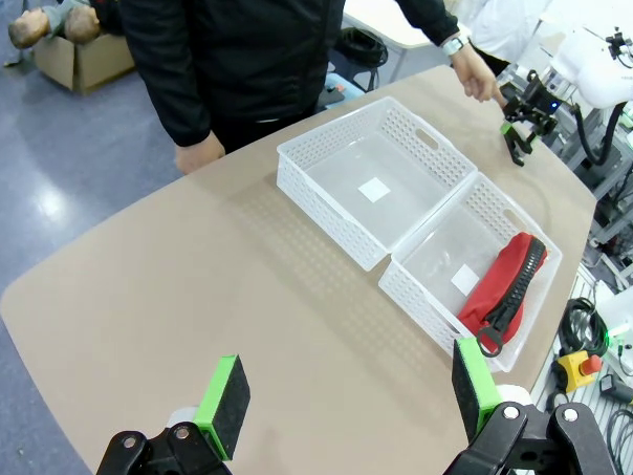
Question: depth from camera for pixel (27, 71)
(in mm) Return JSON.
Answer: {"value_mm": 1863}

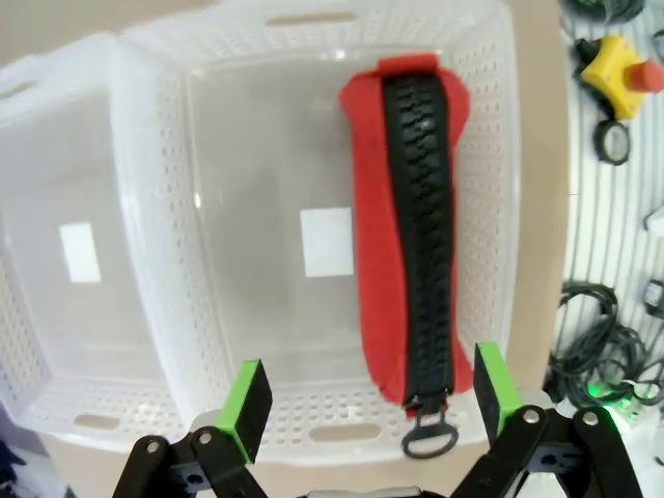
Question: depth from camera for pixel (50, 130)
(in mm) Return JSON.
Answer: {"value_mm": 234}

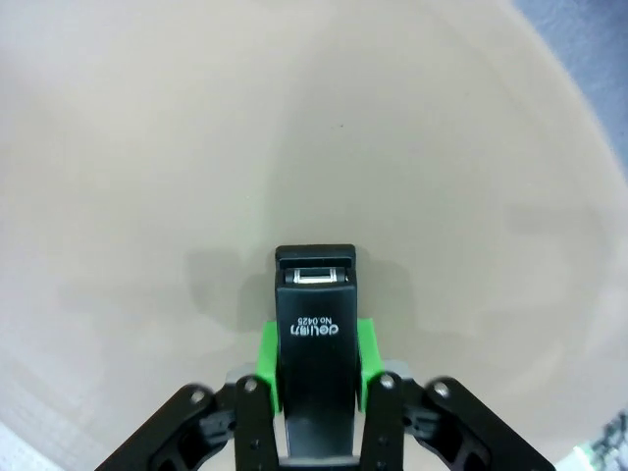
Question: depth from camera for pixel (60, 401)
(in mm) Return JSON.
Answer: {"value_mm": 198}

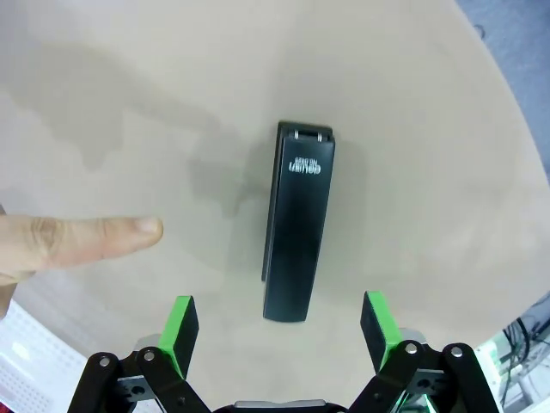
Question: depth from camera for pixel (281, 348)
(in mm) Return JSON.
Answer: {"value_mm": 280}

